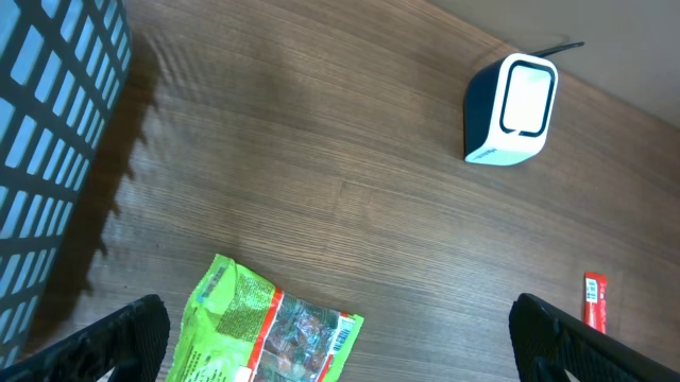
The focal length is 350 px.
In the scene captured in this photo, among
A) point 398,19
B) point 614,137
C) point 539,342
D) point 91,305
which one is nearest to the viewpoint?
point 539,342

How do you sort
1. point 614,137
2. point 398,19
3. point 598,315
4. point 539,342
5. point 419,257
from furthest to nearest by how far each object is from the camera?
point 614,137 → point 598,315 → point 398,19 → point 419,257 → point 539,342

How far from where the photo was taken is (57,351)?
0.208ft

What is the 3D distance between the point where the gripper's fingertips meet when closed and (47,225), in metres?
0.246

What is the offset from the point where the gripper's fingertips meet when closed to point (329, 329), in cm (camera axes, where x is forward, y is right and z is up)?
(24.8, -1.0, -10.4)

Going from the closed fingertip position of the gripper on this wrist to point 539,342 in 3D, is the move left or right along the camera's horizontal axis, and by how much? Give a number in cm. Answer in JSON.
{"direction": "right", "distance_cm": 4.9}

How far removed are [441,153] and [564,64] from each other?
27.4cm

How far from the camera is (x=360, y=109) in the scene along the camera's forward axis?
0.419m

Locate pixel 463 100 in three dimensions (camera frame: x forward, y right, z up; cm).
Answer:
(47.1, 16.8, 12.6)

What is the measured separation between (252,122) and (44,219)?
20.3 centimetres

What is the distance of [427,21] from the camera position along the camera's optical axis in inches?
18.46

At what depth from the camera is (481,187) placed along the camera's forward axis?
462 millimetres

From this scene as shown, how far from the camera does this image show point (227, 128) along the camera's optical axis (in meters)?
0.367

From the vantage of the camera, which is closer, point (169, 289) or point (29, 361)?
point (29, 361)

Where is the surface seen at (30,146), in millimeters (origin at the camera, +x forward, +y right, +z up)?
(180, -164, 24)

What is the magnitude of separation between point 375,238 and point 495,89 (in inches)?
8.69

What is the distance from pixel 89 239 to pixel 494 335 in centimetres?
46.8

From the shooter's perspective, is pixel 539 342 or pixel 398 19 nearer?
pixel 539 342

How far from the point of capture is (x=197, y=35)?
1.210ft

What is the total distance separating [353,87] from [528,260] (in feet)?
1.094

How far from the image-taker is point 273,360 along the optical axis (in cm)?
31.6

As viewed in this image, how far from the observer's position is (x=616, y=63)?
1.642 feet

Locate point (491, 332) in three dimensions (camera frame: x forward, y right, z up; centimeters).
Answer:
(43.8, 19.2, -18.0)

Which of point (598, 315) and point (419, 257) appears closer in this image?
point (419, 257)

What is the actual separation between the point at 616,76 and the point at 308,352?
60.3cm

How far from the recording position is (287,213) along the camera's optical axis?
14.76 inches

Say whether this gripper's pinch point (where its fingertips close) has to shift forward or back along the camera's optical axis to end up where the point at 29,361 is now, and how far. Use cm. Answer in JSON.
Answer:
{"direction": "back", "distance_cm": 3.4}
